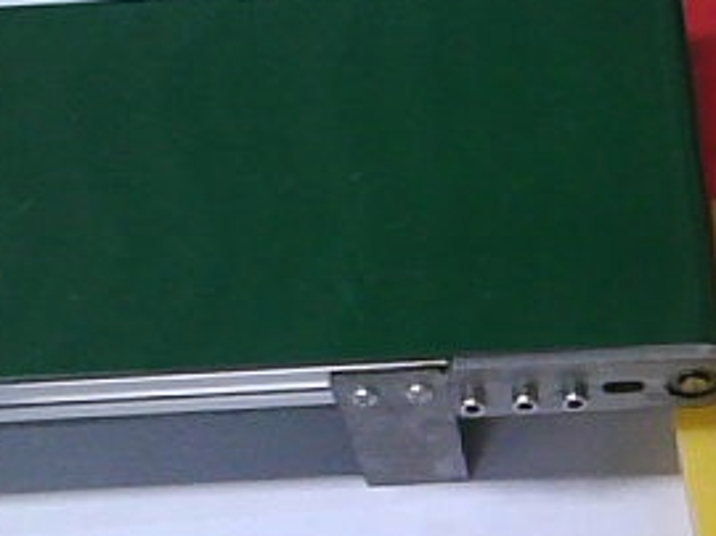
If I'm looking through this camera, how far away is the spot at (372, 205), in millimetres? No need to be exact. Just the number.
392
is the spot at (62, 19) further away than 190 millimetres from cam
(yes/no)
Yes.
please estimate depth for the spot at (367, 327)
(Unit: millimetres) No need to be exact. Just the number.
367
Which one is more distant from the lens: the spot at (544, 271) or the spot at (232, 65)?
spot at (232, 65)
